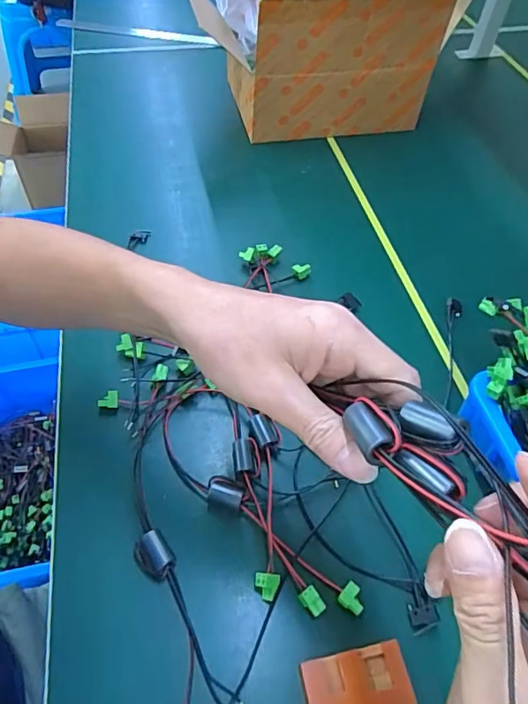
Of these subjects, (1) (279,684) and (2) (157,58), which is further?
(2) (157,58)

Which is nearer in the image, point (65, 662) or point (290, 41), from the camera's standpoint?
point (65, 662)

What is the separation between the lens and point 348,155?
0.75m

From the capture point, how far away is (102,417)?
488mm

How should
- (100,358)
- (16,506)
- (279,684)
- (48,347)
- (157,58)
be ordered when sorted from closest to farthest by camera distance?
1. (279,684)
2. (100,358)
3. (157,58)
4. (16,506)
5. (48,347)

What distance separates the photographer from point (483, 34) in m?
0.93

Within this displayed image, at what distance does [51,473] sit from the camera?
1.07 metres

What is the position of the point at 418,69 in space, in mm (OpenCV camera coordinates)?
(220, -403, 688)

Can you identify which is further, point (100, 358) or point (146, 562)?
point (100, 358)

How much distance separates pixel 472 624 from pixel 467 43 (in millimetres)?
1084

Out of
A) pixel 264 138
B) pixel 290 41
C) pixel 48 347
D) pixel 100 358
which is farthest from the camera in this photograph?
pixel 48 347

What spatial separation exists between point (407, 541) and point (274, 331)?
263 mm

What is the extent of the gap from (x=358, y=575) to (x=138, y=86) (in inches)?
32.77

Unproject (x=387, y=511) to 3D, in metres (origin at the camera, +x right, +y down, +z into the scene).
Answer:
(0.103, 0.132, 0.448)

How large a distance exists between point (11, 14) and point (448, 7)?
164.4 centimetres

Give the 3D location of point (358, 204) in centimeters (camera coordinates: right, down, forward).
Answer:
(12.3, -19.6, 65.6)

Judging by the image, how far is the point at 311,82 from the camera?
0.67 m

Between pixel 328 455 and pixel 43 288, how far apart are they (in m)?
0.21

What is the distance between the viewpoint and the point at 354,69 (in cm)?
66.8

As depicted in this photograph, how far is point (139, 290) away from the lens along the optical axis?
0.960 feet

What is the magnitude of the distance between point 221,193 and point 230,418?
1.087ft

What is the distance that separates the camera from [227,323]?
0.886 ft

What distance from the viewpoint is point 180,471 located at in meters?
0.46
